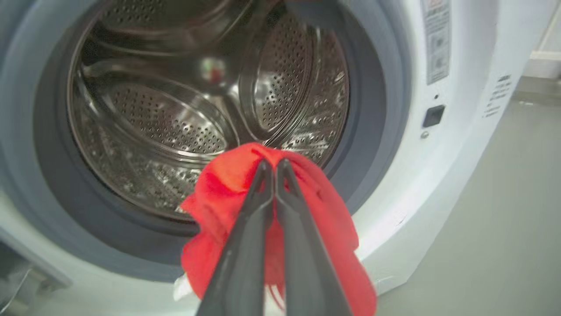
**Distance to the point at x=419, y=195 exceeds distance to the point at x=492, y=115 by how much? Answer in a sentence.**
The additional distance from the camera to the point at x=419, y=195, beyond the point at x=492, y=115, is 7.4 centimeters.

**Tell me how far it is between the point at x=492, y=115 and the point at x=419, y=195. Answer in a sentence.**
Measured in 3D, the distance from the point at x=492, y=115 to the point at x=419, y=195 is 12.7 centimeters.

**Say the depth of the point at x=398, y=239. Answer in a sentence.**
The point at x=398, y=239 sits 32.0 centimeters from the camera.

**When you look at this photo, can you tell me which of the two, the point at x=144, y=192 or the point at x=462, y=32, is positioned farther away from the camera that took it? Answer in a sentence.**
Between the point at x=144, y=192 and the point at x=462, y=32, the more distant from the lens is the point at x=144, y=192.

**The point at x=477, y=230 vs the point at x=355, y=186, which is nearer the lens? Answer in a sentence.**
Between the point at x=355, y=186 and the point at x=477, y=230, the nearer to the camera turns out to be the point at x=355, y=186.

